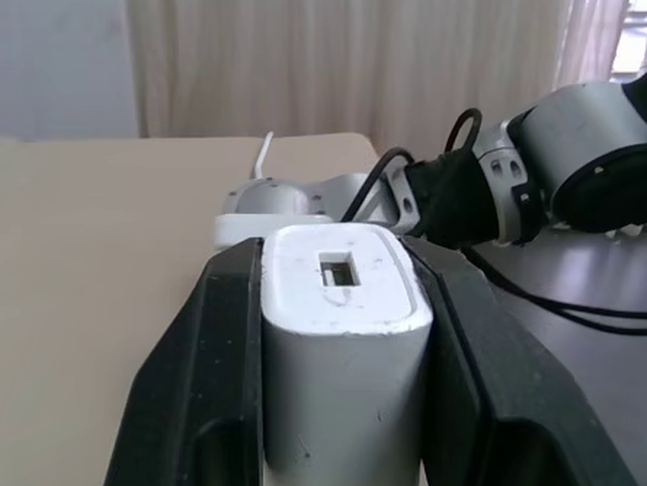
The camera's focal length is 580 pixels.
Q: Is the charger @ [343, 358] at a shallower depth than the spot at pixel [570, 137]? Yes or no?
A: yes
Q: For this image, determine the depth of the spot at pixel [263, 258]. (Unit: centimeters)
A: 8.9 cm.
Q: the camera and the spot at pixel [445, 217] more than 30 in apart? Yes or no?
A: no
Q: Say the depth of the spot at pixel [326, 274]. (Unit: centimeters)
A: Estimated at 8.6 cm.
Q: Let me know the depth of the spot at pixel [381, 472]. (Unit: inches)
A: Roughly 3.1 in from the viewpoint.
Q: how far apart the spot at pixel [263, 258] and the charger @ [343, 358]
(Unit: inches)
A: roughly 0.9 in
